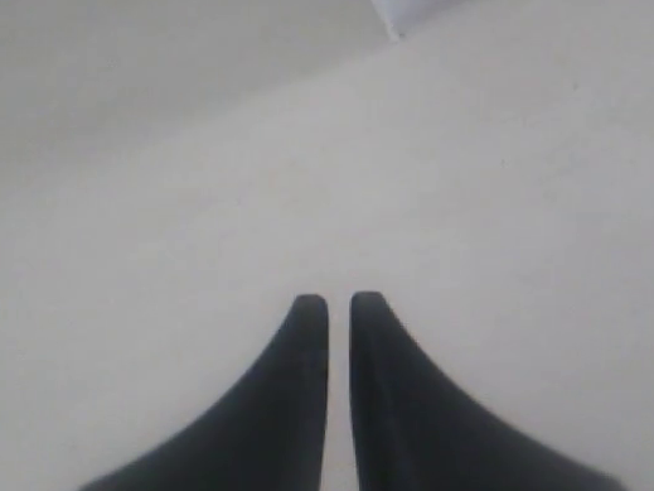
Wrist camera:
[request] Check whether the surface at (175, 227) lies at a greater depth than the surface at (454, 258). True or false?
[reply] true
[request] How far is the surface at (568, 1) from me, looking through this camera? Give it in meters.
[reply] approx. 0.403 metres
[request] is the surface at (117, 250) closer than 0.2 metres to the camera
True or false?
[reply] false
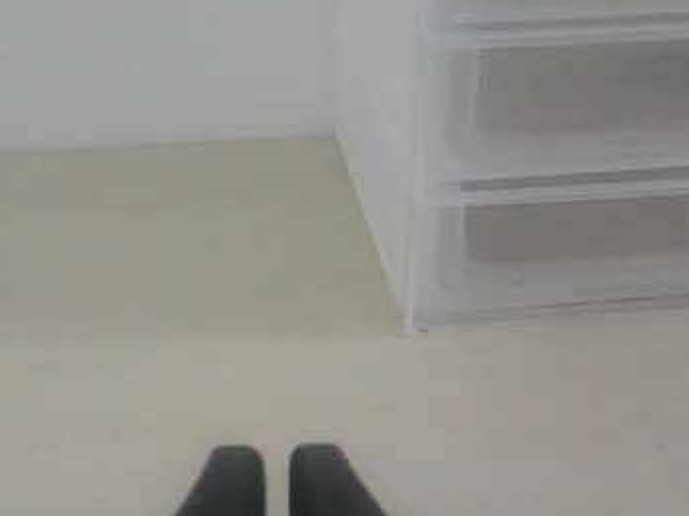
[request] Check whether the surface at (485, 425) lies at a greater depth than the surface at (275, 469). True or false?
[reply] true
[request] How far is the surface at (451, 415) from me, looking through this camera? Give it in meters.
[reply] approx. 0.433 metres
[request] is the surface at (281, 349) closer than 0.8 metres to the camera
True or false?
[reply] true
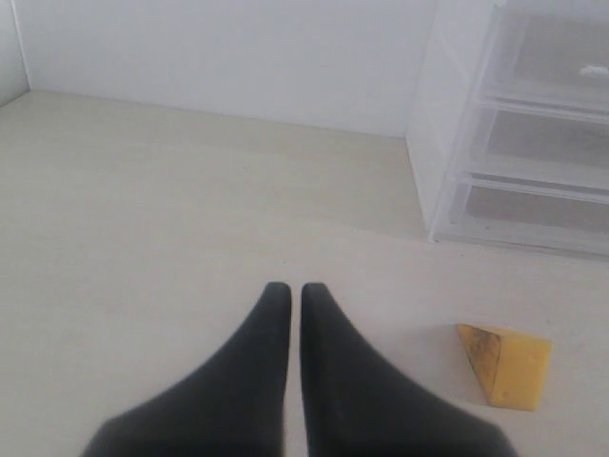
[request] Check whether the surface at (260, 273) lies at a greater depth than the surface at (348, 341). True or false?
[reply] true
[request] How far is the surface at (414, 296) from me, looking through this camera? Give it in meters.
[reply] approx. 0.405 metres
[request] is the surface at (555, 64) closer than 0.7 metres to the camera
True or false?
[reply] true
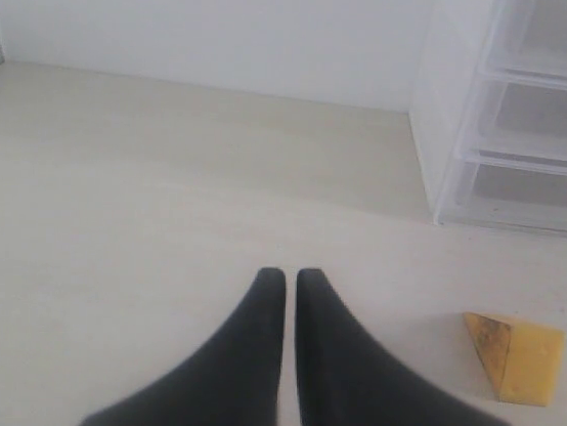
[request] Check whether the surface at (31, 162) lies at a greater depth than the surface at (446, 329). True or false?
[reply] true
[request] How far is the surface at (238, 15) from me, looking through this camera? Give it in meters.
[reply] approx. 0.623 metres
[request] is the surface at (236, 35) closer than 1 metre to the camera
True or false?
[reply] true
